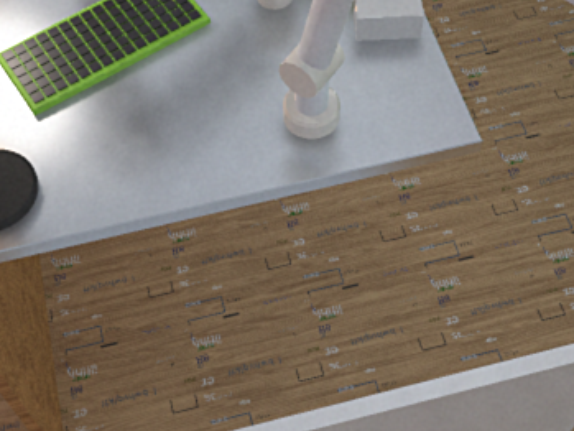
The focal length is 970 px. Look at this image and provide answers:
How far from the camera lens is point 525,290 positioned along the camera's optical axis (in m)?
2.218

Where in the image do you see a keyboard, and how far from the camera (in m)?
(101, 40), 1.432 m

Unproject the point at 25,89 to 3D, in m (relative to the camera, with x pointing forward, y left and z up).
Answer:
(1.392, 0.378, 0.182)

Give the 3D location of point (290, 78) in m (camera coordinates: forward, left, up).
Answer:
(1.266, -0.004, 0.180)

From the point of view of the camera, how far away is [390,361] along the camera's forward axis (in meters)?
2.139

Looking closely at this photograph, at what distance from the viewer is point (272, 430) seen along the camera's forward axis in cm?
102.9

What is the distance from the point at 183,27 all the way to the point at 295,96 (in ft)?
0.787

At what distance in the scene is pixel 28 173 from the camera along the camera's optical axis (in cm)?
131.6

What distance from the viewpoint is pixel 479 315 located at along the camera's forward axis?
7.184ft

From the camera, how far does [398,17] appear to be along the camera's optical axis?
1.402m

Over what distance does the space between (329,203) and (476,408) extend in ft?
4.109

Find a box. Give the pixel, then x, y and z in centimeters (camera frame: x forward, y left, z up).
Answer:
(388,17), at (140.1, -14.8, 28.8)

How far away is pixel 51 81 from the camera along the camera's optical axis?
1397 millimetres

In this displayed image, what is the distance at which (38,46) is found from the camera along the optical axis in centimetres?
142.8
